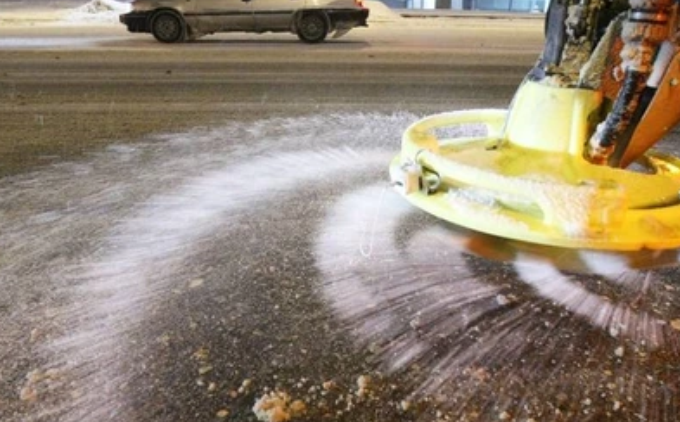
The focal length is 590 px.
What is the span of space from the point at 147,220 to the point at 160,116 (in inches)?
107

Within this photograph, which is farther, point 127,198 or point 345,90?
point 345,90

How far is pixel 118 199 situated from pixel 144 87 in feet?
13.3

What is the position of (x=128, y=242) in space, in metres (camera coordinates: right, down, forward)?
(-1.04, 0.16, 2.98)

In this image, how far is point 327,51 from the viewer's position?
36.5ft

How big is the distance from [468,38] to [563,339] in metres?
13.0

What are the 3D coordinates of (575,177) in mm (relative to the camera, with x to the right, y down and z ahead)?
(961, -137, 2369)

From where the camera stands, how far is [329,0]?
41.5 feet

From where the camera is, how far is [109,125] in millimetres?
5394

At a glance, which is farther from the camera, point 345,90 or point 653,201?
point 345,90

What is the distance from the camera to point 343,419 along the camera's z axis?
1.73 metres

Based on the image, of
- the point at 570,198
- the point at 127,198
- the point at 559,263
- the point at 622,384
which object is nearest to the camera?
the point at 622,384

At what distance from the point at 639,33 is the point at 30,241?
2.89 metres

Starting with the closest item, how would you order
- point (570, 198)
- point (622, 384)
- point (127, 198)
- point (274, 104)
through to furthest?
point (622, 384)
point (570, 198)
point (127, 198)
point (274, 104)

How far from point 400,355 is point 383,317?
27cm

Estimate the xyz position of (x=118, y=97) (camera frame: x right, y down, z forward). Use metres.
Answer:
(-2.41, -1.24, 6.65)

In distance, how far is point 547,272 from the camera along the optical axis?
103 inches

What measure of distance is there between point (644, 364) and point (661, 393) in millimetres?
154

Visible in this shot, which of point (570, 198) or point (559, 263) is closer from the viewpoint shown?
point (570, 198)

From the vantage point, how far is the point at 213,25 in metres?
12.6

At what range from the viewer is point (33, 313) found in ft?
7.67

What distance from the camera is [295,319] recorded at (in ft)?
7.43

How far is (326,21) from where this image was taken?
12.7m
